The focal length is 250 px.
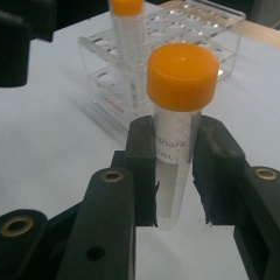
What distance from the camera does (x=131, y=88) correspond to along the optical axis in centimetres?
20.8

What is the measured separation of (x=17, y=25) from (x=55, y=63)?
28.8cm

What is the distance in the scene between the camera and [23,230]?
0.192 feet

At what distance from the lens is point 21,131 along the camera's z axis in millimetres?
264

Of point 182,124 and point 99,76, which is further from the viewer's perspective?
point 99,76

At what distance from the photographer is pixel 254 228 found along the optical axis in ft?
0.225

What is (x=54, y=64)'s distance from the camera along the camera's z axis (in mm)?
353

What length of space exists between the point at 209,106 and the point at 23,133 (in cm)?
19.5

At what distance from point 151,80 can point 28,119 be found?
243mm

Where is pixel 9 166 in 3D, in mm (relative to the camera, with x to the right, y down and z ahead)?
(-116, 24, 235)

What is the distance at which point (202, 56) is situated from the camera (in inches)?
2.52

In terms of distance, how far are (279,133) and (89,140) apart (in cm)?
18.5

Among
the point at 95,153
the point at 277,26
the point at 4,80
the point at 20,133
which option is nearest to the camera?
the point at 4,80

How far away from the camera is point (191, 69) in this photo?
61mm

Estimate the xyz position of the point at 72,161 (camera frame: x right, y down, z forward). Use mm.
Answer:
(-60, 19, 233)

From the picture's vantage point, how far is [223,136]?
0.267 feet

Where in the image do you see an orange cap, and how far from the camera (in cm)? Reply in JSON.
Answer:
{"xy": [181, 78], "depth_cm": 5.8}
